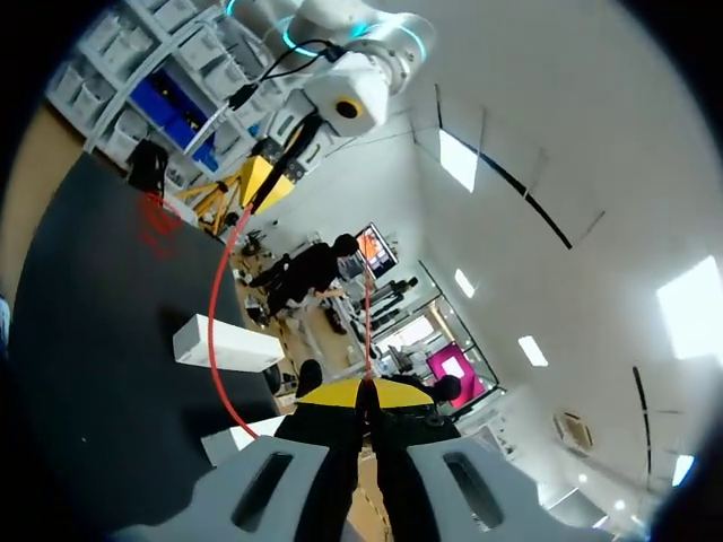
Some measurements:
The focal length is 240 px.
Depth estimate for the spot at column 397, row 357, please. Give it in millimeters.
3256 millimeters

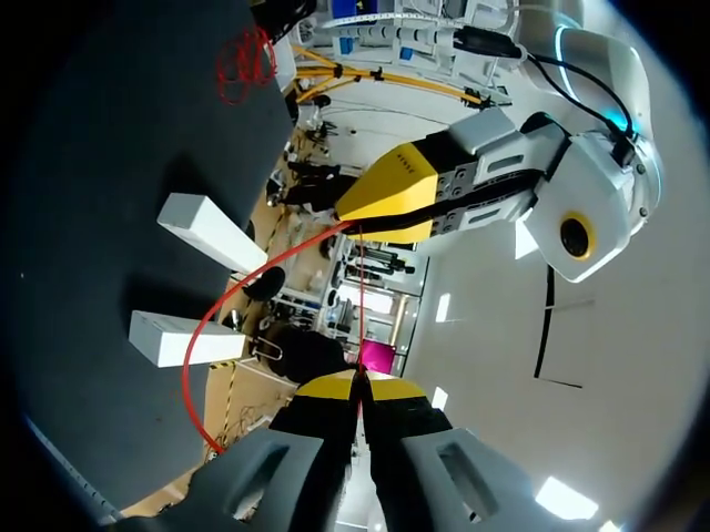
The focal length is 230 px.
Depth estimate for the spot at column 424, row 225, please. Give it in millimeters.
120 millimeters

